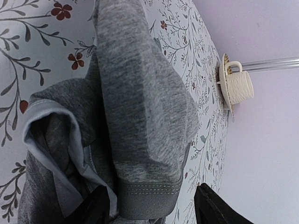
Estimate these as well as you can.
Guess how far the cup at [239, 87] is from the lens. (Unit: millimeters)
Its depth is about 420 mm.
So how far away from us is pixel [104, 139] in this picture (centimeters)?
Looks like 11 cm.
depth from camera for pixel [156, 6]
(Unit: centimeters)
Maybe 21 cm.
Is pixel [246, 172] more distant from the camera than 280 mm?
Yes
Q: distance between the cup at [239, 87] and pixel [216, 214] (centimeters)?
Approximately 45 cm.
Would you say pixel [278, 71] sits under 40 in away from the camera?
Yes
